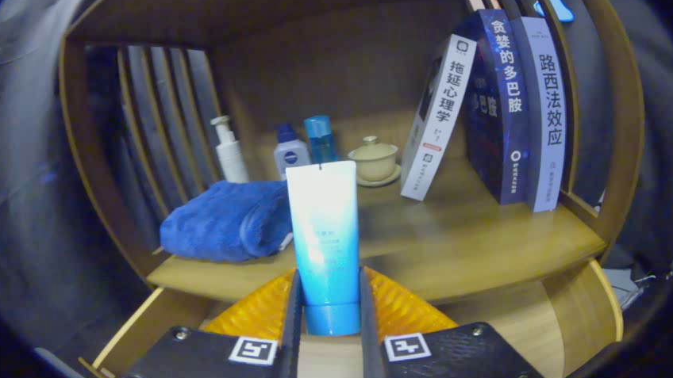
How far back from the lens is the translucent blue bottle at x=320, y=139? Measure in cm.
41.3 cm.
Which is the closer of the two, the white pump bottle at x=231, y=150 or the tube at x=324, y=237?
The tube.
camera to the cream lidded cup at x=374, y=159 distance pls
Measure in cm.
38.9 cm.
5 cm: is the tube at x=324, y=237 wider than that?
No.
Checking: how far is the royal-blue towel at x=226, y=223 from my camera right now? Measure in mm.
266 mm.
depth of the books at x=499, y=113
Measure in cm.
24.0 cm.
